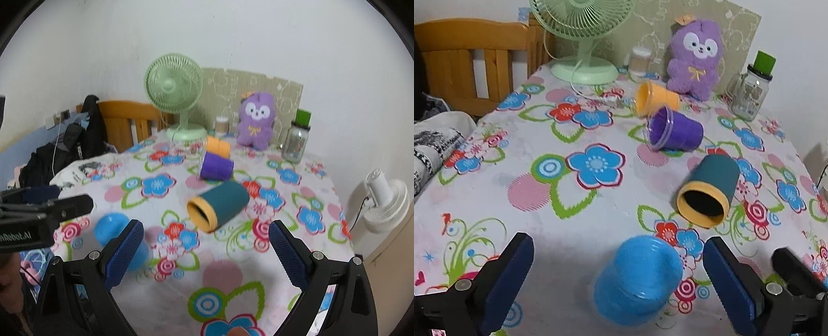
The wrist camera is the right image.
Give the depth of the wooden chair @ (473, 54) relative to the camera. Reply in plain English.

64.0 cm from the camera.

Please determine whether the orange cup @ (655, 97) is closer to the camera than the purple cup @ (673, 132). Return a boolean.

false

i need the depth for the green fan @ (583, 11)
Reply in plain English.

About 38.9 cm.

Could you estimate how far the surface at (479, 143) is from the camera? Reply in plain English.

Somewhere near 33.0 cm.

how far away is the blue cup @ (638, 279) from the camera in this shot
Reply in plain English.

The camera is 15.4 cm from the blue cup @ (638, 279).

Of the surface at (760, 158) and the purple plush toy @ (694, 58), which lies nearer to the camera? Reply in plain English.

The surface at (760, 158) is nearer.

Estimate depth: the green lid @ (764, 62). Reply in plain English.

About 47.2 cm from the camera.

